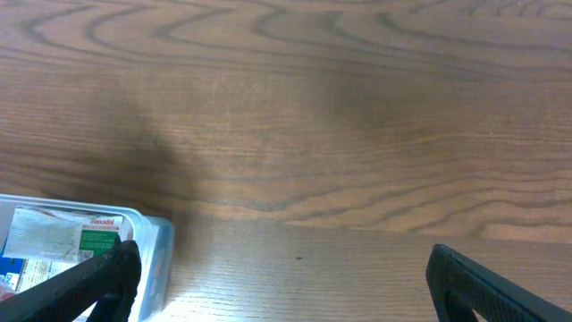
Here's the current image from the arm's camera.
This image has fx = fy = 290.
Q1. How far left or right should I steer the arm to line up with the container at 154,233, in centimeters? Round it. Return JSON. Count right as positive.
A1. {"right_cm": -14}

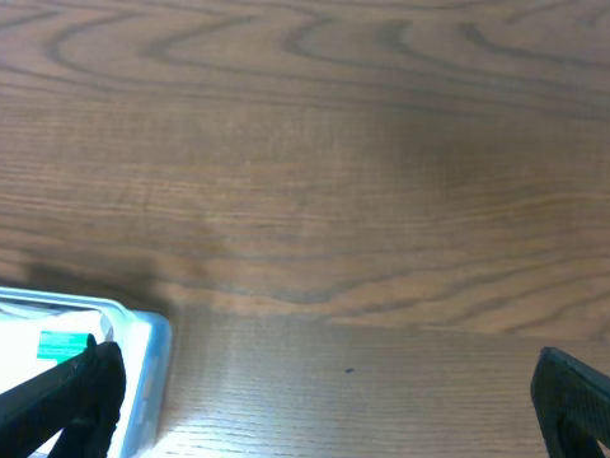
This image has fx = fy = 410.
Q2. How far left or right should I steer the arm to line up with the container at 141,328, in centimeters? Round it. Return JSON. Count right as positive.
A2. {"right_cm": -14}

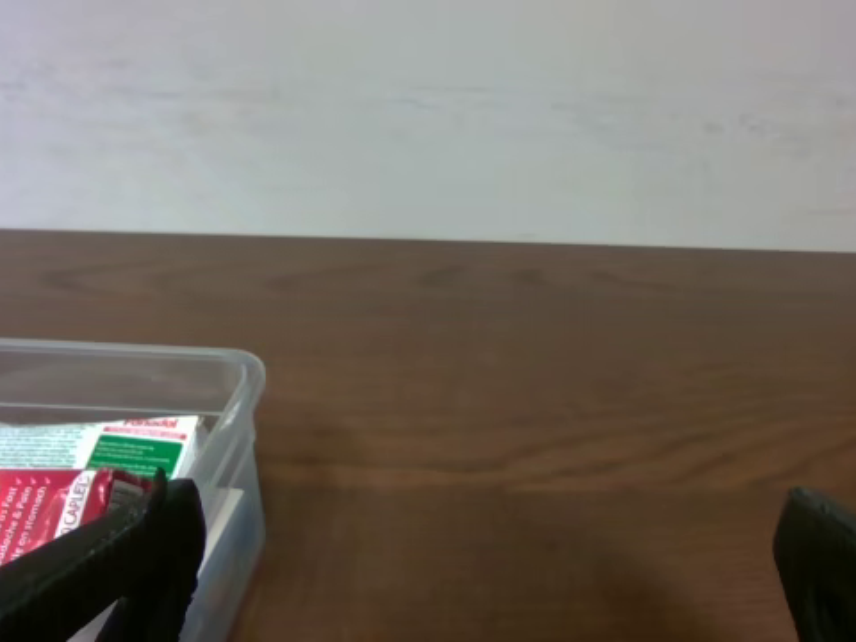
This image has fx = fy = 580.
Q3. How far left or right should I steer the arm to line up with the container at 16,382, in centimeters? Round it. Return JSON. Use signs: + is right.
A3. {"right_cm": -21}

